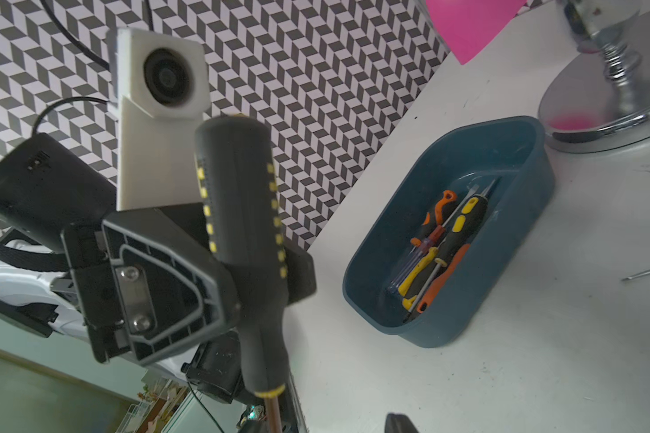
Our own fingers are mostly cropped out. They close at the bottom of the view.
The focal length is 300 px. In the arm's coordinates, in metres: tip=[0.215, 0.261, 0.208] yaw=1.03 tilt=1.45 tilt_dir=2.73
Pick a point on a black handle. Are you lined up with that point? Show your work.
Black handle: at (239, 199)
Where the gripper would land if lowered vertically: below the image
Gap right in the image ~ 0.028 m
Gap up in the image ~ 0.032 m
Image right, in the arm's axes = (cos(yaw), sin(yaw)) = (cos(1.03), sin(1.03)) = (0.515, 0.857)
Image up, in the arm's axes = (-sin(yaw), cos(yaw)) = (-0.857, 0.515)
Move = gap right * image right + gap up * image up = 0.028 * (0.515, 0.857) + 0.032 * (-0.857, 0.515) = (-0.013, 0.040) m
New position = tip + move = (0.215, 0.261) + (-0.013, 0.040) = (0.202, 0.301) m
Distance to move = sqrt((-0.013)**2 + 0.040**2) = 0.042 m
Lined up (within 0.02 m)? 0.042 >= 0.02, so no
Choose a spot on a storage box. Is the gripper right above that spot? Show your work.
Storage box: at (540, 171)
Where the gripper would land if lowered vertically: below the image
Gap right in the image ~ 0.137 m
Gap up in the image ~ 0.200 m
Image right, in the arm's axes = (cos(yaw), sin(yaw)) = (cos(1.03), sin(1.03)) = (0.515, 0.857)
Image up, in the arm's axes = (-sin(yaw), cos(yaw)) = (-0.857, 0.515)
Move = gap right * image right + gap up * image up = 0.137 * (0.515, 0.857) + 0.200 * (-0.857, 0.515) = (-0.101, 0.220) m
New position = tip + move = (0.215, 0.261) + (-0.101, 0.220) = (0.114, 0.481) m
Distance to move = sqrt((-0.101)**2 + 0.220**2) = 0.242 m
Lined up (within 0.02 m)? 0.242 >= 0.02, so no
